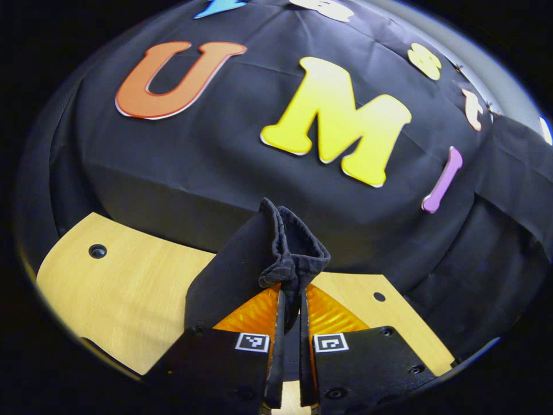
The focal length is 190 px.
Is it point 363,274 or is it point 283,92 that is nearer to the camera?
point 283,92

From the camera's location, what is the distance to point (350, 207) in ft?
1.45

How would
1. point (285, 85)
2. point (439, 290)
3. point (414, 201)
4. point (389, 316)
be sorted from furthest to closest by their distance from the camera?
1. point (439, 290)
2. point (414, 201)
3. point (389, 316)
4. point (285, 85)

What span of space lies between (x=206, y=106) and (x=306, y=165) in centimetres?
26.9

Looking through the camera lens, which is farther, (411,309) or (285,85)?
(411,309)

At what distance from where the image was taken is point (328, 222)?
1.487 feet

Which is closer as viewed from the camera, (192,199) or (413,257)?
(192,199)

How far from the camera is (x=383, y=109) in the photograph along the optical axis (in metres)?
0.35

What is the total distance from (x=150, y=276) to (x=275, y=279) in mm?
348

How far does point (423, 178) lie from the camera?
0.43 metres

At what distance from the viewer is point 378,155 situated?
1.296 ft

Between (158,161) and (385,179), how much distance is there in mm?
564

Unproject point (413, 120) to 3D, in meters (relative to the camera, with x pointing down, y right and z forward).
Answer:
(-0.291, 0.381, 0.363)

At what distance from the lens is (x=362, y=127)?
0.36 m

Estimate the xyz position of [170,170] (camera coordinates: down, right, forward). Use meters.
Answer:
(-0.093, -0.240, 0.357)

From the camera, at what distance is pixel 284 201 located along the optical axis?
415mm

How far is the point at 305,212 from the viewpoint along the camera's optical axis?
0.43m

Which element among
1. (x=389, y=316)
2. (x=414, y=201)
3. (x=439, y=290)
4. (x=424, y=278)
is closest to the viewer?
(x=389, y=316)

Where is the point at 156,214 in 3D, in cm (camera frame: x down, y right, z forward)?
(1.7, -30.9, 40.0)

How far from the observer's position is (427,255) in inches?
24.82

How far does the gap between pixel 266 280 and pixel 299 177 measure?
30.5 centimetres

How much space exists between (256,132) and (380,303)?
25.57 inches

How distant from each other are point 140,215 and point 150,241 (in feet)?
0.27
